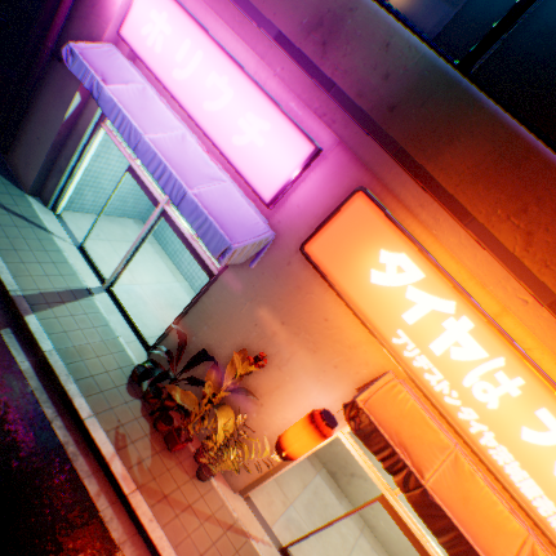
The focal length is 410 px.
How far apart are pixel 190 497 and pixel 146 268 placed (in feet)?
19.4

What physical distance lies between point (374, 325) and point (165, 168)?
13.2 feet

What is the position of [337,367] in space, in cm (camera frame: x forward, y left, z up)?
(635, -88, -138)

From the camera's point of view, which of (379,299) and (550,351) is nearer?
(550,351)

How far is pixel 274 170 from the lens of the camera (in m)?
6.52

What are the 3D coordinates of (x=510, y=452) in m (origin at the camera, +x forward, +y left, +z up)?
(5.24, -2.82, -2.16)

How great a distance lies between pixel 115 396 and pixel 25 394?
147 cm

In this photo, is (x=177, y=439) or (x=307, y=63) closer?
(x=307, y=63)

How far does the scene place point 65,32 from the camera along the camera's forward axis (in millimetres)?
8366

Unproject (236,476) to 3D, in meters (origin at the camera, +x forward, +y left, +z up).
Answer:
(7.20, 0.76, -3.66)

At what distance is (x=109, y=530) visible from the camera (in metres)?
5.36

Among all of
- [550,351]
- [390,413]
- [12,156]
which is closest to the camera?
[550,351]

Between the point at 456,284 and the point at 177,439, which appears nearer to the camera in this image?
the point at 456,284

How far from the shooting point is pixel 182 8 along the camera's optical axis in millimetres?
7181

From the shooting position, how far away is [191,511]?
6312 millimetres

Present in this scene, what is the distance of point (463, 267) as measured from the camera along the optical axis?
5618 mm

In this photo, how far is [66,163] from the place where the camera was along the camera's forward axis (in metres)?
8.93

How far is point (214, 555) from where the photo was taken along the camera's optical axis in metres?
6.05

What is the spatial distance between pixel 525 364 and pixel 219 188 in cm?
487

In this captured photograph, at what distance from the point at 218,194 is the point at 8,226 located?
471cm

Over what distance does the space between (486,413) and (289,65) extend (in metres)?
5.38

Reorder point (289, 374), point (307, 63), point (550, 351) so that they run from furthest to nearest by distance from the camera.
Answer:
point (289, 374) → point (307, 63) → point (550, 351)

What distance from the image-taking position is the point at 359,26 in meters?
5.87
